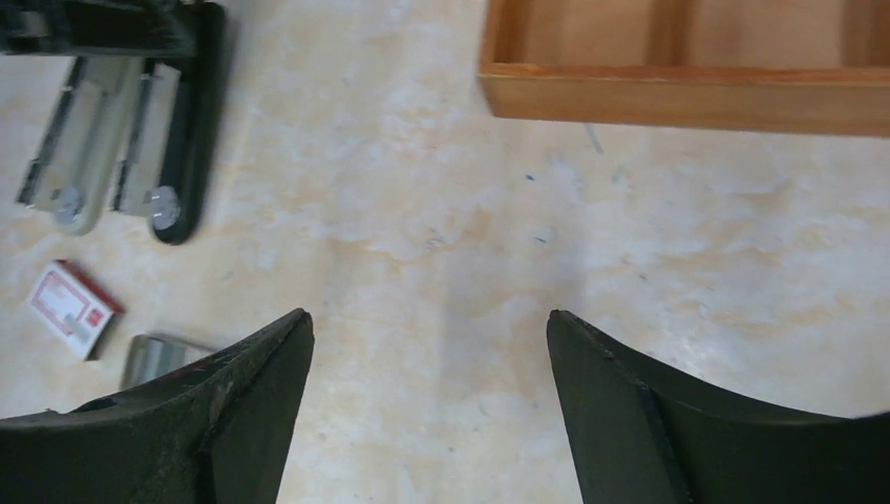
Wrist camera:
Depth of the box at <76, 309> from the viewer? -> 305 mm, roughly.
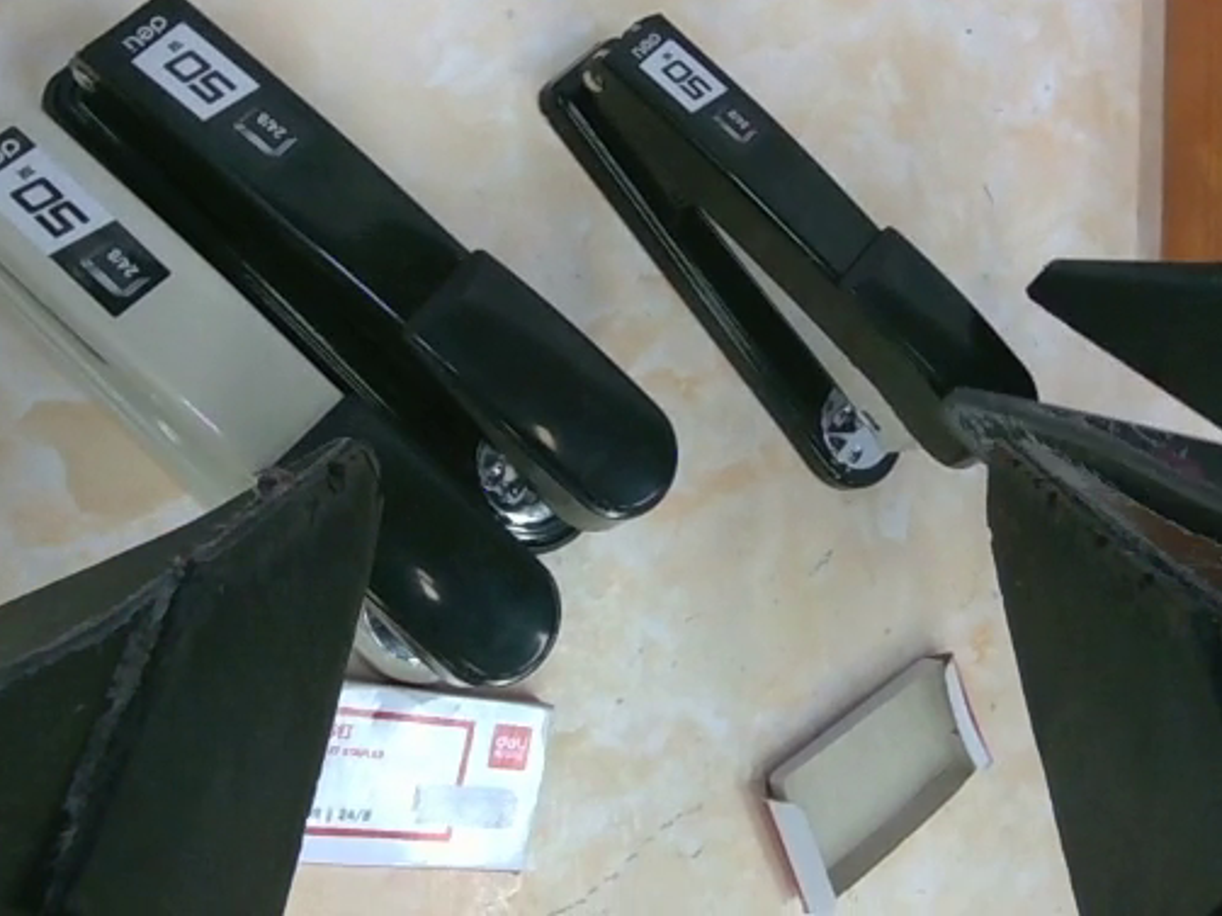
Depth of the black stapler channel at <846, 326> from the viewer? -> 270 mm, roughly.
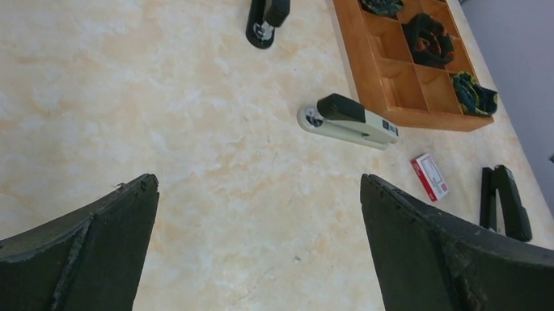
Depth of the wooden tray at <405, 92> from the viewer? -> 565 mm, roughly.
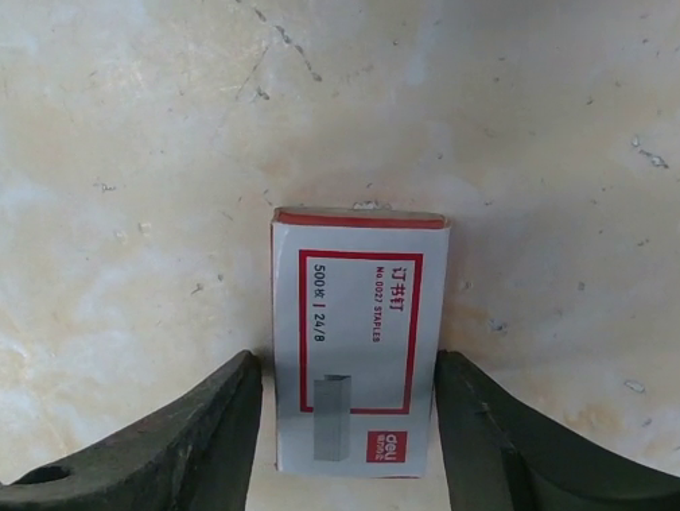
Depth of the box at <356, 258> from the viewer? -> 125 mm, roughly.
